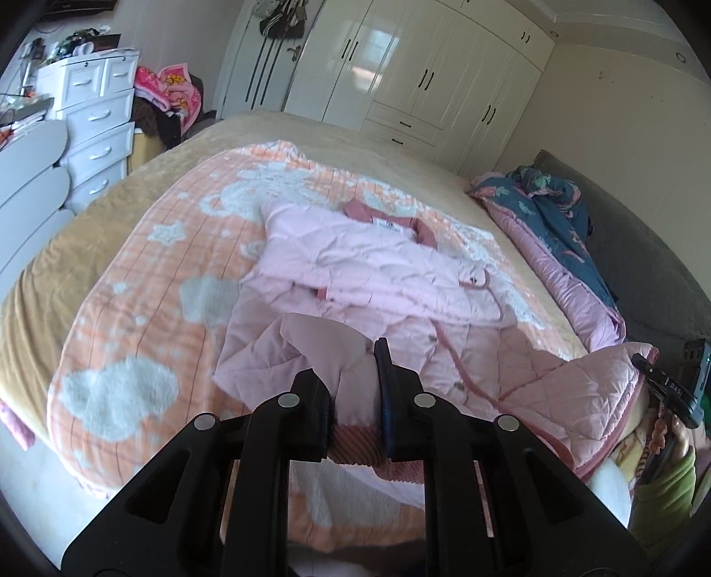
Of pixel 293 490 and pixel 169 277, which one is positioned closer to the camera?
pixel 293 490

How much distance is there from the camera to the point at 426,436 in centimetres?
6.5

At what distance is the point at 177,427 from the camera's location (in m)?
0.189

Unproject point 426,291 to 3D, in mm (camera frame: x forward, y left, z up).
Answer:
(408, -108, -14)

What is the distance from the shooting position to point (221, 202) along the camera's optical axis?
1.602 ft

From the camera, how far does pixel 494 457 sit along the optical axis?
0.055 m

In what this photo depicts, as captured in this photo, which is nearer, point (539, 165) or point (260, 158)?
point (260, 158)

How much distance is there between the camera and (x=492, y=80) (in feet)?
6.622

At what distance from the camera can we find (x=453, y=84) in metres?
2.101

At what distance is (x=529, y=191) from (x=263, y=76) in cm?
295.8

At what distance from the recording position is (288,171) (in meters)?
0.721

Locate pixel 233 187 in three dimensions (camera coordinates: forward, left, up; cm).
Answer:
(54.4, 27.1, 21.3)

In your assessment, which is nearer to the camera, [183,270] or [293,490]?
[293,490]

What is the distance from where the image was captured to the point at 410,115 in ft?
7.738

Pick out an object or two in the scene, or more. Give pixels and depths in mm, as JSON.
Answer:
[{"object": "orange-and-white blanket", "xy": [156, 275], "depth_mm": 304}, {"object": "pale pink quilted jacket", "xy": [356, 262], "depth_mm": 392}, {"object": "darker pink collar", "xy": [382, 218], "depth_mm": 649}, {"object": "white wardrobe", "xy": [422, 76], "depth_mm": 2059}]

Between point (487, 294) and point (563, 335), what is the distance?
438mm

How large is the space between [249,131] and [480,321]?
1.053 metres

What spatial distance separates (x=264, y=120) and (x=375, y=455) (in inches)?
57.55
